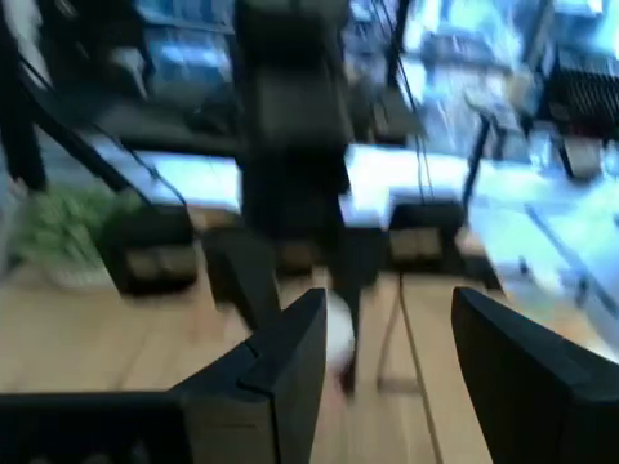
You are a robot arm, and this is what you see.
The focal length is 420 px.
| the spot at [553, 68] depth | 201 cm |
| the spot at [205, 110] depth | 110 cm |
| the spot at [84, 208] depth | 56 cm |
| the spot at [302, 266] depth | 23 cm |
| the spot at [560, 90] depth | 206 cm |
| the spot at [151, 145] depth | 99 cm |
